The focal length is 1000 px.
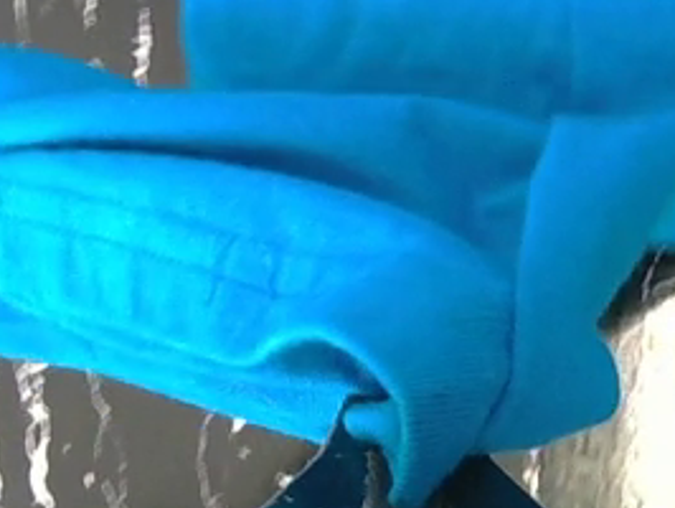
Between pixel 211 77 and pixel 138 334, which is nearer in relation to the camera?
pixel 138 334

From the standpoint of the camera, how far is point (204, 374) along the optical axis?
6.31 inches

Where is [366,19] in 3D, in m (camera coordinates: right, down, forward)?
(0.007, -0.058, 0.246)

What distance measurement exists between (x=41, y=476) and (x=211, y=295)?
25.9cm

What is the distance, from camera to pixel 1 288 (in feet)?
0.614

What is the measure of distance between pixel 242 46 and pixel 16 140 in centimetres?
10.1

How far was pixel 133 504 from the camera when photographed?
0.350m

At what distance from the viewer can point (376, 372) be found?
118mm

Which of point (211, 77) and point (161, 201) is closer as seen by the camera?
point (161, 201)

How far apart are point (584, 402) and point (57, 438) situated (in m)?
0.274

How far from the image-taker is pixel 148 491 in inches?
13.52

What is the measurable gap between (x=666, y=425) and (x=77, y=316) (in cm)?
13.0

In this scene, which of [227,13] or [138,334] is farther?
[227,13]

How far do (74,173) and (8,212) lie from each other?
0.017m

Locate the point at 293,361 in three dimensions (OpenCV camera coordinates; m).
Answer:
(-0.006, 0.015, 0.138)

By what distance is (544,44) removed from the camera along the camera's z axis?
216 mm

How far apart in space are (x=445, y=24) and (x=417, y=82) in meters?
0.015

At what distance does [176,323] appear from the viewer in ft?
0.518

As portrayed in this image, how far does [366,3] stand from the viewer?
24.5 cm

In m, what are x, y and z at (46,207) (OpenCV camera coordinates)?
(-0.050, -0.008, 0.178)

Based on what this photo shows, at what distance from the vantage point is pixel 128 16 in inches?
12.31
